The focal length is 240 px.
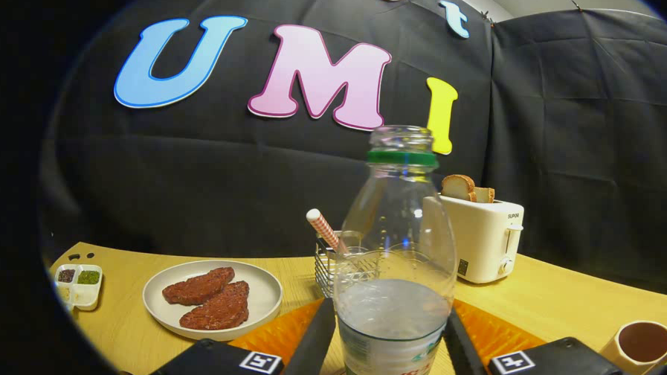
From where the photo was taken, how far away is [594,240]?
18.34 inches

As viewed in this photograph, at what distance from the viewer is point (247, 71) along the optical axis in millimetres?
460

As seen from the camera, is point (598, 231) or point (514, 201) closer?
point (598, 231)

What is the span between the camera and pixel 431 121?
0.70 meters

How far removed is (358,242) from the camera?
0.10 meters

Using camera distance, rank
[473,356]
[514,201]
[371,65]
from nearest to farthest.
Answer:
[473,356], [371,65], [514,201]

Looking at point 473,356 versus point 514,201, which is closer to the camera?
point 473,356

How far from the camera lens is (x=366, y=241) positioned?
0.10m

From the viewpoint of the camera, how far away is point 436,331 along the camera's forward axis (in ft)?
0.30

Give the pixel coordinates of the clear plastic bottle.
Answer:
(393, 274)

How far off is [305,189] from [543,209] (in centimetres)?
87.4

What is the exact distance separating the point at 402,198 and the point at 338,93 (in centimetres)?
52.6

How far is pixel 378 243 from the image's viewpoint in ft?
0.32

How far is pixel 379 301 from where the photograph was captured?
9.3 cm

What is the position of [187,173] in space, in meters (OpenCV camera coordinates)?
(-0.304, -0.036, 0.432)

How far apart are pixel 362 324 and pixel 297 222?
44.4 cm

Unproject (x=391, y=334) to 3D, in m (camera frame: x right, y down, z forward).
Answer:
(0.022, 0.075, 0.088)

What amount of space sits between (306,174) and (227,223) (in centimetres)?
21.0
